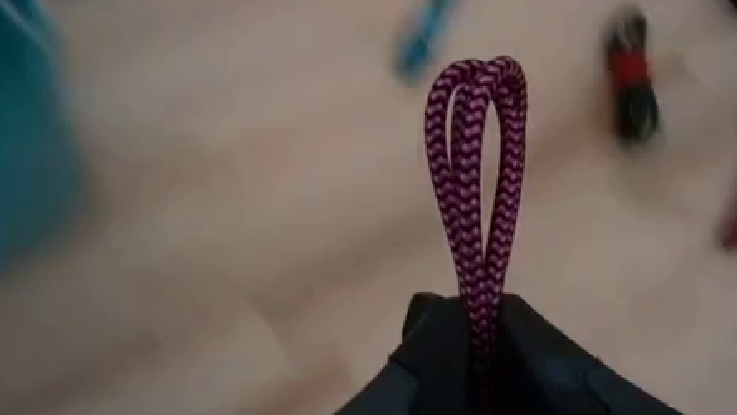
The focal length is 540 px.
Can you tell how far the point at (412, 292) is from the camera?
Looks like 33.1cm.

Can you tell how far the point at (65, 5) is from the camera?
Looks like 36.5cm.

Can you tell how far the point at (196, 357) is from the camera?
Looks like 29.7cm.

